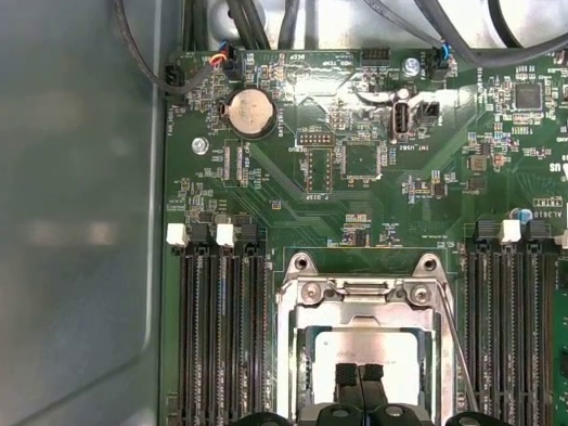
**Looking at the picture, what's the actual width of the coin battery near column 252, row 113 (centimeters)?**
2.0 cm

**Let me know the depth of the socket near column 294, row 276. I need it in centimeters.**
18.7 cm

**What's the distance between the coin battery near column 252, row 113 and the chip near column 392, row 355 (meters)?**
0.119 m

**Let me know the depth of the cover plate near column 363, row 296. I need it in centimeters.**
18.1 cm

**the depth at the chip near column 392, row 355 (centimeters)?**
17.7 cm

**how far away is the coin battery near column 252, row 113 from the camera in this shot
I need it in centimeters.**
18.7 cm

